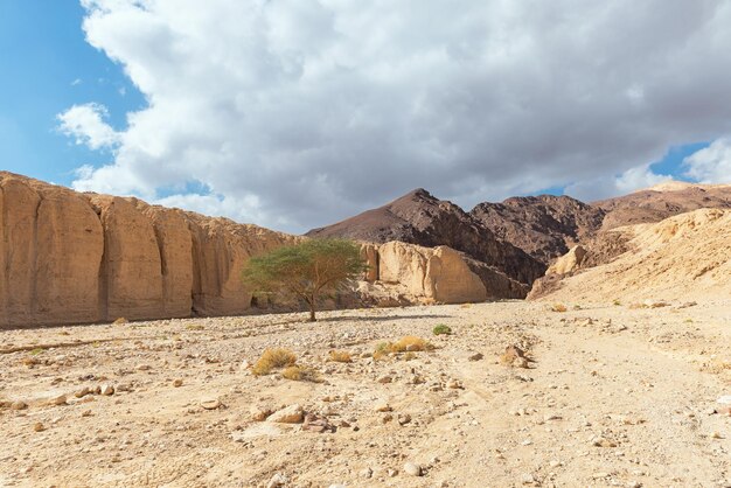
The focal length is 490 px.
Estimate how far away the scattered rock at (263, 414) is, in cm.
731.6
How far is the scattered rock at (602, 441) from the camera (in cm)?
590.6
